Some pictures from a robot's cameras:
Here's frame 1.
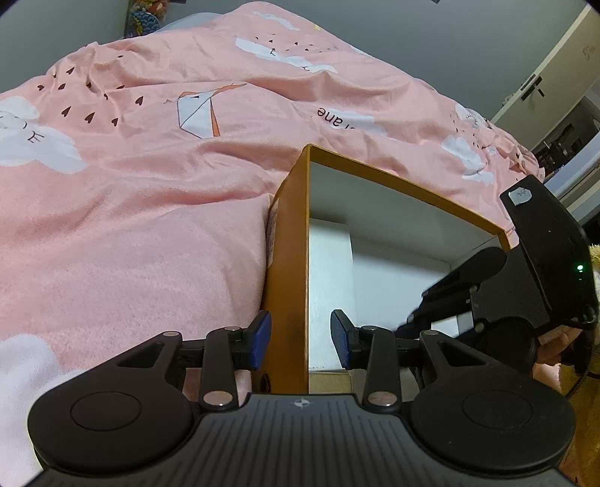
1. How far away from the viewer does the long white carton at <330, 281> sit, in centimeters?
About 25.8 cm
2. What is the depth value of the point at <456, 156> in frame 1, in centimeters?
About 53.5 cm
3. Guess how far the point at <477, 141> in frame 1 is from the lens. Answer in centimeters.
About 71.0 cm
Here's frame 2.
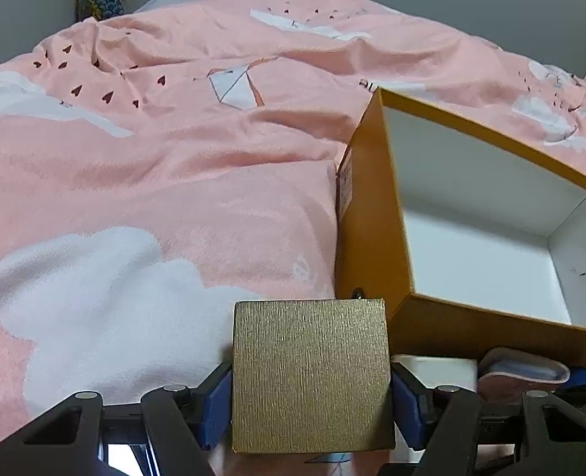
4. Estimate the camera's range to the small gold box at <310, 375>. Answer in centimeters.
About 12.8 cm
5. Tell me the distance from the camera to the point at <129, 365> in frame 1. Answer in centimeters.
About 7.2 cm
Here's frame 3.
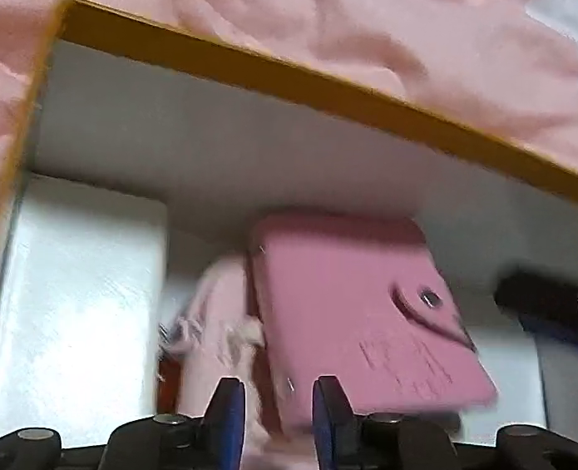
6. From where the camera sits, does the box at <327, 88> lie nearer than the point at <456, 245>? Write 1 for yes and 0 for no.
1
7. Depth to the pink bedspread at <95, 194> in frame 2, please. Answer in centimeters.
About 22.9 cm
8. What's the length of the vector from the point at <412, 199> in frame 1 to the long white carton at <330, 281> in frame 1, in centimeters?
About 11.6 cm
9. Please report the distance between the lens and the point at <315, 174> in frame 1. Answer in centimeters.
About 23.8 cm
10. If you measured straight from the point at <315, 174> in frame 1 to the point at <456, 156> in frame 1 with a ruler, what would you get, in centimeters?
About 47.1 cm
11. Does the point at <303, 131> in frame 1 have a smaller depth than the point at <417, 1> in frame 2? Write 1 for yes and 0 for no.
1
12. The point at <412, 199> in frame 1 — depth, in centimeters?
About 26.3 cm
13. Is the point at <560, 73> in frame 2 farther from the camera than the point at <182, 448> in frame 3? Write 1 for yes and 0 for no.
1
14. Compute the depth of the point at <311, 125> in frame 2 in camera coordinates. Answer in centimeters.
About 39.8 cm
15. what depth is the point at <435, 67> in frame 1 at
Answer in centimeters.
About 137.9 cm
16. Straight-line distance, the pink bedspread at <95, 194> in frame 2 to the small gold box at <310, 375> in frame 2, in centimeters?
About 17.8 cm
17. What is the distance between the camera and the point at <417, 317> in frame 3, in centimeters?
About 22.3 cm
